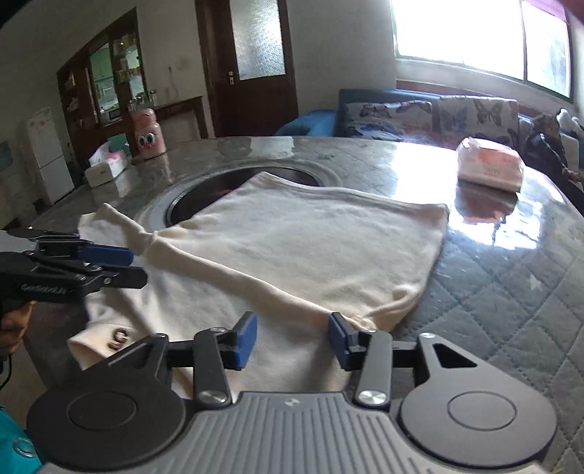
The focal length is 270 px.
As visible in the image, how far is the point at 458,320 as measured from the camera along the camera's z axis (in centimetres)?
17.0

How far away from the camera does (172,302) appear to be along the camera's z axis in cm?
20.8

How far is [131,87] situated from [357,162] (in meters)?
3.394

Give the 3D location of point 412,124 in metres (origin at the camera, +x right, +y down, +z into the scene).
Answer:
(0.776, -0.822, 1.473)

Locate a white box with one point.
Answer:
(106,168)

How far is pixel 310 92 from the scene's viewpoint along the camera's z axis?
180.4 centimetres

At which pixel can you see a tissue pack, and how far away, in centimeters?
[489,168], 32.9 centimeters

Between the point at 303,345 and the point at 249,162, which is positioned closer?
the point at 303,345

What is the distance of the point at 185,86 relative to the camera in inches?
81.86

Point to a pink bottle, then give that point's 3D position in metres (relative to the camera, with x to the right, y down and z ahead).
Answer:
(150, 135), at (-0.401, -0.331, 0.641)

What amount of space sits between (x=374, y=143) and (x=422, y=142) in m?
1.143

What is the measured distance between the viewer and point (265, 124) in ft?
7.410

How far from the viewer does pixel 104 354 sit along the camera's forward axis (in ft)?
0.497

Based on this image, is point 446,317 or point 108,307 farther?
point 108,307

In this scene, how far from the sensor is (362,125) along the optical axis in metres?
1.554

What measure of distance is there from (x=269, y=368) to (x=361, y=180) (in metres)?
0.312

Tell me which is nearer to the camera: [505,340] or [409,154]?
[505,340]

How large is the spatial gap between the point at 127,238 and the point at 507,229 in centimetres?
48.3

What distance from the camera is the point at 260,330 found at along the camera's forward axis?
7.04 inches

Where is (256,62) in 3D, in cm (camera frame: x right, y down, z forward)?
(-32.9, -176.3, 205.7)

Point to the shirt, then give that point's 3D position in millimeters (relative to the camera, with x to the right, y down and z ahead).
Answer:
(292, 248), at (1, -4, 256)
